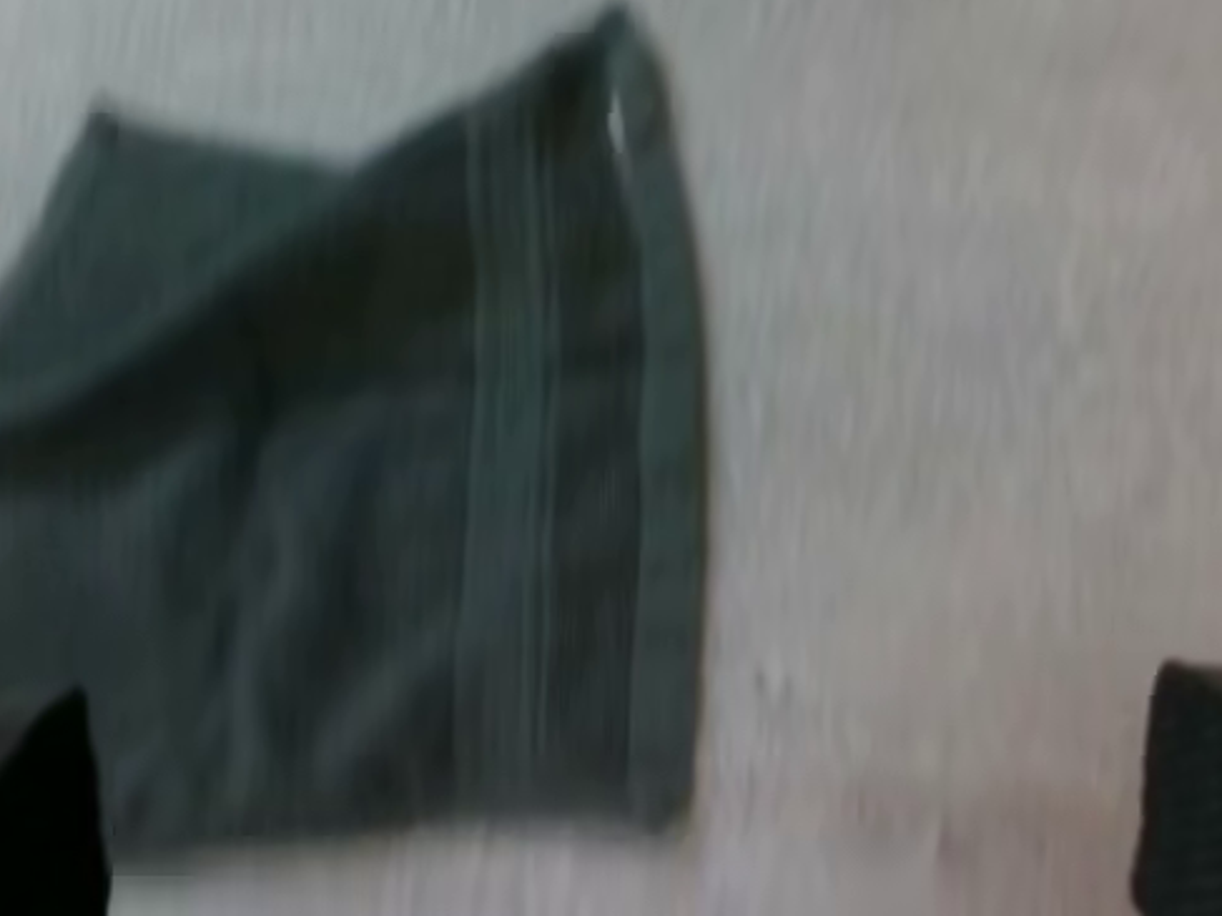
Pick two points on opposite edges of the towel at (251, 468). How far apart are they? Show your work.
Physical size: about 21.5 cm
Edge pixels: (232, 148), (275, 839)
Apparent size = sqrt((275 - 232)^2 + (839 - 148)^2) = 692 px
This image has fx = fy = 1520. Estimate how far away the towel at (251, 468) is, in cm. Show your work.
Depth = focal length * physical size / apparent size = 1520 * 21.5 / 692 = 47.2 cm
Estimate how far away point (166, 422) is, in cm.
46.5
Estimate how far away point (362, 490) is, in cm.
43.5
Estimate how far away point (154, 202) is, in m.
0.497
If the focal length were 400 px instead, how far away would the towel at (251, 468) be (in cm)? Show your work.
Depth = focal length * physical size / apparent size = 400 * 21.5 / 692 = 12.4 cm
